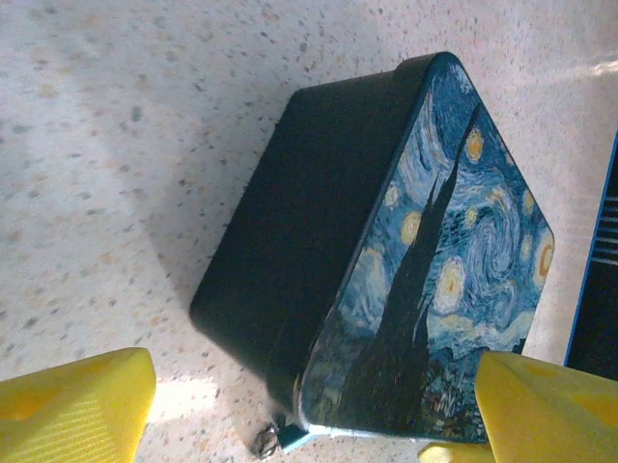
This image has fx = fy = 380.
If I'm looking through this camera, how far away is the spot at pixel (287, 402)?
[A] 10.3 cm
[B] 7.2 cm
[A] 10.3 cm
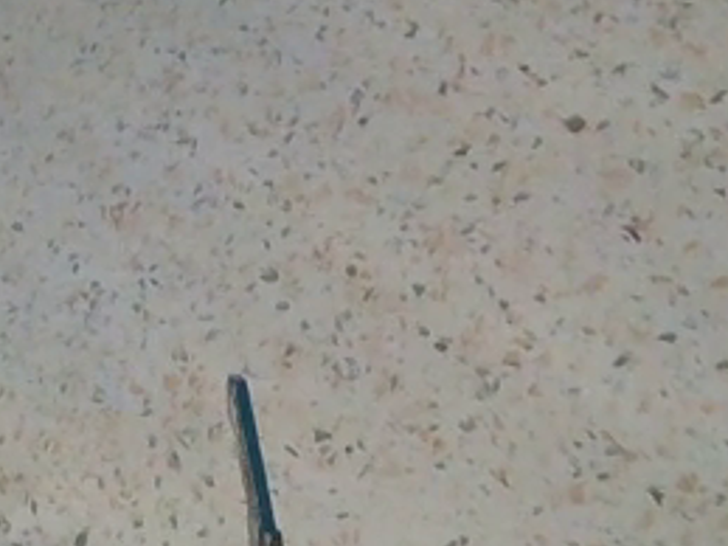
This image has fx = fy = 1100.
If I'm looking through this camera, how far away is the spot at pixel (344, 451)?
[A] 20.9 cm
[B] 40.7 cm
[A] 20.9 cm
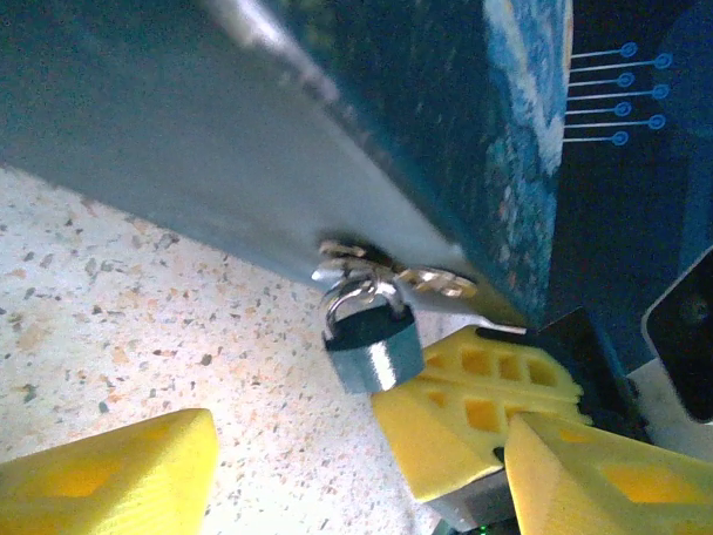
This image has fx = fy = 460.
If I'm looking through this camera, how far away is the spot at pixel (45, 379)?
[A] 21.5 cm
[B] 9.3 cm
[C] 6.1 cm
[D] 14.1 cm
[B] 9.3 cm
